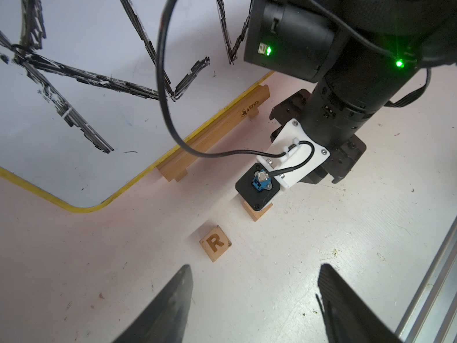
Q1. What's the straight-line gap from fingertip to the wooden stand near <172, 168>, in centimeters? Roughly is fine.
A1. about 19 centimeters

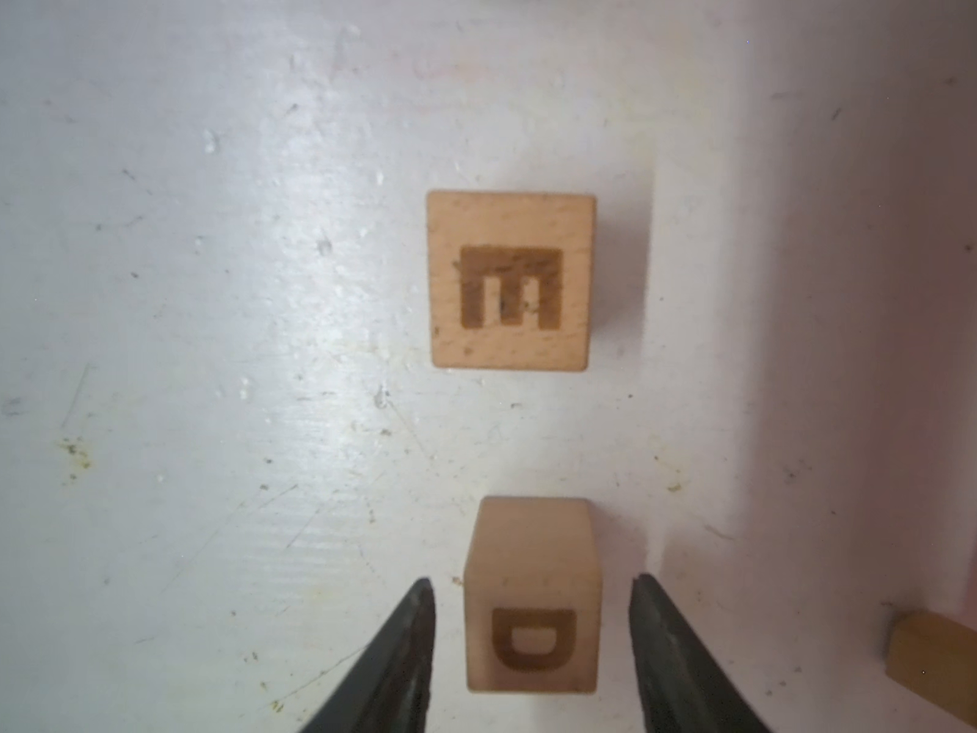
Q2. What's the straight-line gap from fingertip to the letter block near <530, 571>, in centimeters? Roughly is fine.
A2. about 1 centimeter

